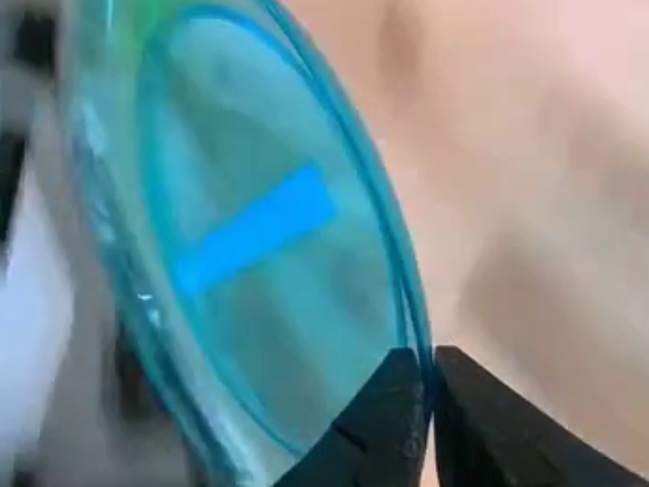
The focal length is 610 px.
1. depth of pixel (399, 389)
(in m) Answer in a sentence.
Pixel (399, 389) has a depth from the camera of 0.084 meters.
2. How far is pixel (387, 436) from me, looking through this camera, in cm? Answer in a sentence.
The camera sees pixel (387, 436) at a depth of 7.0 centimeters.
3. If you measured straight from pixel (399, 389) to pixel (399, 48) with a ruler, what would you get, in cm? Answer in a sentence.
The distance of pixel (399, 389) from pixel (399, 48) is about 21.5 centimeters.
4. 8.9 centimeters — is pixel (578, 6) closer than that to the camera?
nope
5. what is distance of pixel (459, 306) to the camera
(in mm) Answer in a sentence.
Pixel (459, 306) appears at a camera distance of 241 millimeters.
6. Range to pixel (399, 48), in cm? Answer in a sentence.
The depth of pixel (399, 48) is 27.0 centimeters.
